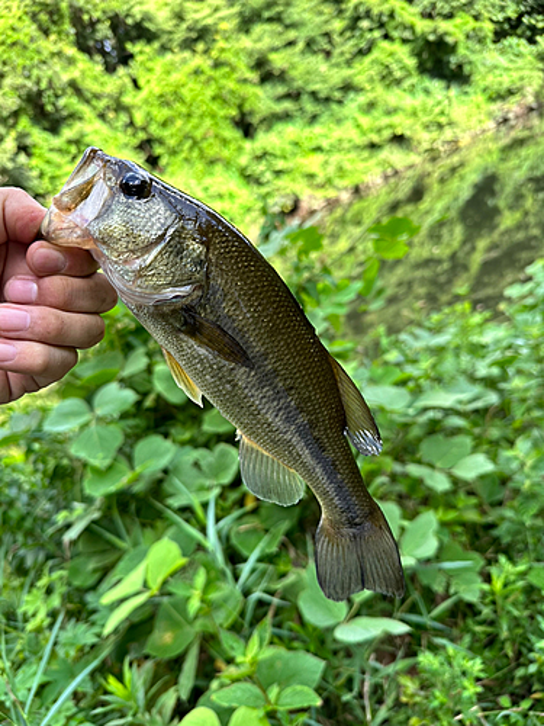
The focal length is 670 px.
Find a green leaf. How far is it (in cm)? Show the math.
Pixel: (369, 629)
Edge pixels: (334, 633), (409, 626)
Size in the image = √((409 - 334)² + (633 - 626)²) = 75 px
Real size ≈ 5.7 cm
Distance from the camera = focal length × real size / size in the image = 670 × 5.7 / 75 = 50.9 cm
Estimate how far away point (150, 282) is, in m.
0.388
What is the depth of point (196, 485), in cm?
66.3
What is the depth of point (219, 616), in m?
0.560
